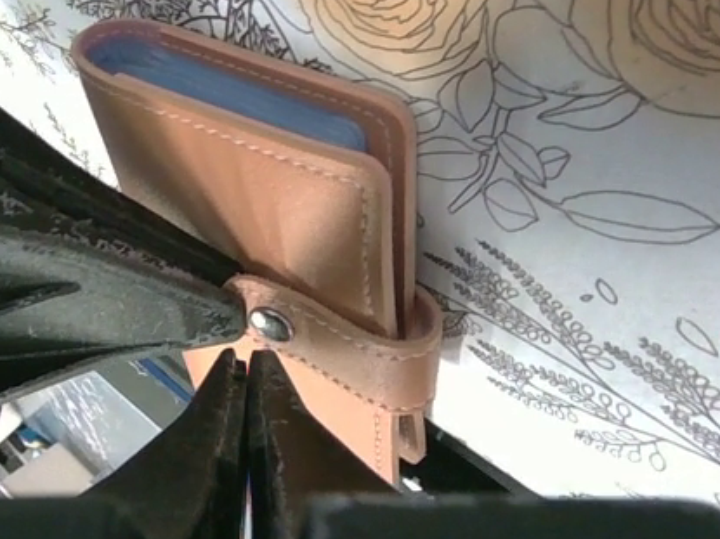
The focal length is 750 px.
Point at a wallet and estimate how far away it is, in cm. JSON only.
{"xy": [259, 148], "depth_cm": 12.2}
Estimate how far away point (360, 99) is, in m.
0.118
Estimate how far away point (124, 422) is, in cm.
40.7
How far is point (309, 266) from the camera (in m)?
0.133
